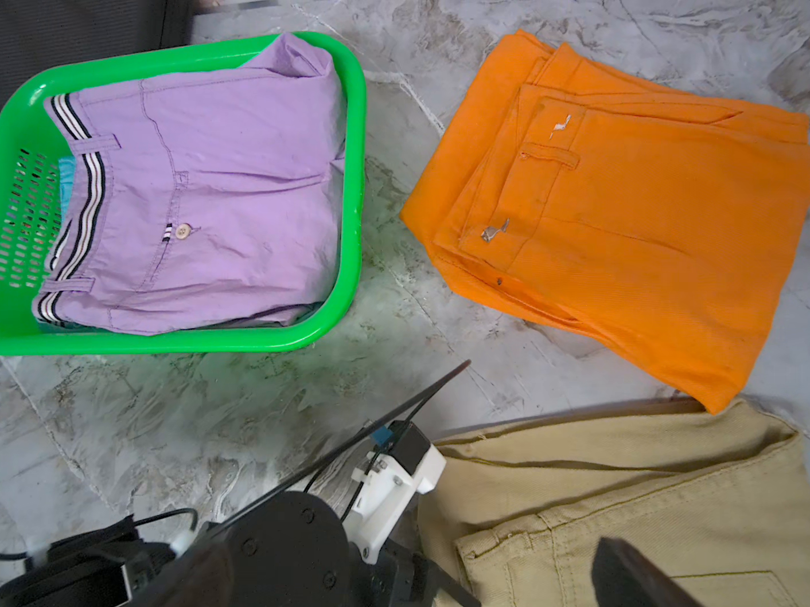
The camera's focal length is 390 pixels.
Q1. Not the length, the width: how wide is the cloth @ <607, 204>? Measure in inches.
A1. approx. 12.6 inches

